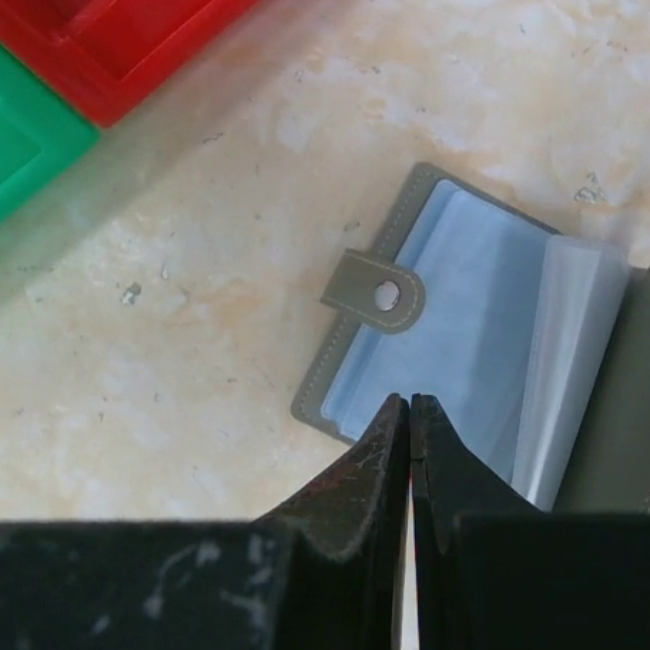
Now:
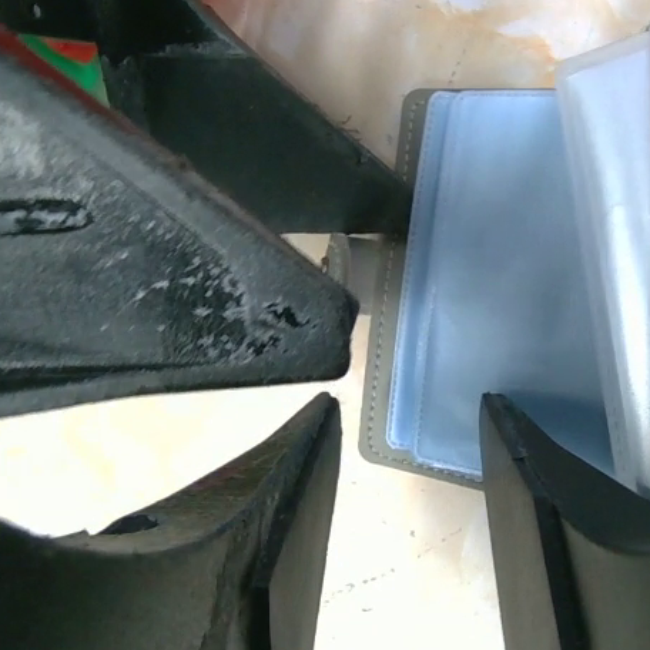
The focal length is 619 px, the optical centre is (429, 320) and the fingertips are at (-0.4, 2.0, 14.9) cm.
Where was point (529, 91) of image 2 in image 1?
[502, 210]
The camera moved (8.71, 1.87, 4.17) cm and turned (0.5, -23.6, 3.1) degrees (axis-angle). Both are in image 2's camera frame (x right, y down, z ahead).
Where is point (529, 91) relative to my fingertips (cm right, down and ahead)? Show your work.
Match in image 1: (502, 210)
Lens distortion: small
Corrected for the turn = (502, 210) rotated by (-0.5, 23.6, -3.1) degrees = (783, 188)
Parallax in x = 783 - 529 = 254 px
Pixels from centre = 783 - 429 = 354 px
Depth = (focal length · move right - pixels from centre · move ahead) / parallax = (619 · 8.71 - 354 · 4.17) / 254 = (5391.49 - 1476.18) / 254 = 3915.31 / 254 = 15.4 cm
Right of the camera = (x - centre x) · depth / focal length = (529 - 429) · 15.4 / 619 = 2.5 cm
Down from the camera = (y - centre y) · depth / focal length = (91 - 320) · 15.4 / 619 = -5.7 cm
Offset = (right, down, depth) - fingertips = (2.5, -5.7, 15.4) - (-0.4, 2.0, 14.9) = (2.9, -7.7, 0.5) cm
Is that point where the fingertips would close? no
